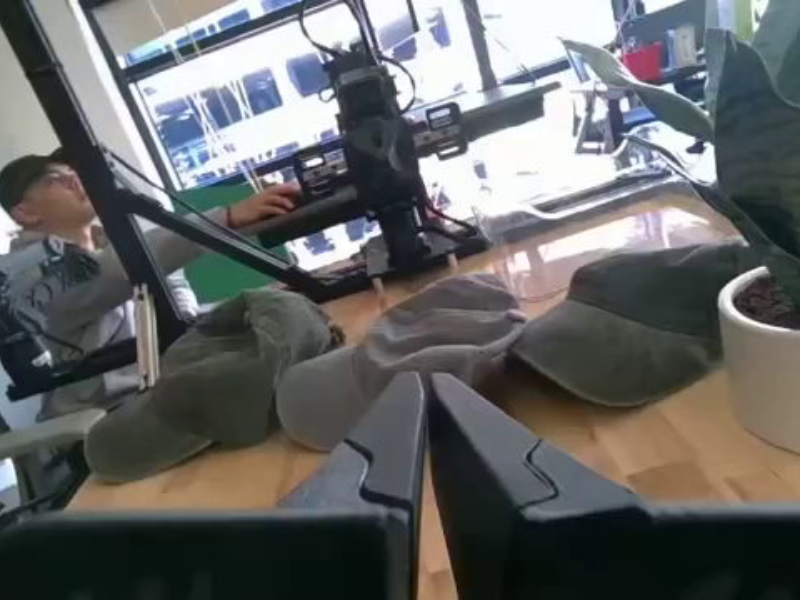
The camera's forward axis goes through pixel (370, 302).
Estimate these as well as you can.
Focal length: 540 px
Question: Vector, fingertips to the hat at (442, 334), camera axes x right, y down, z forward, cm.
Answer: 4.0, 0.9, 32.4

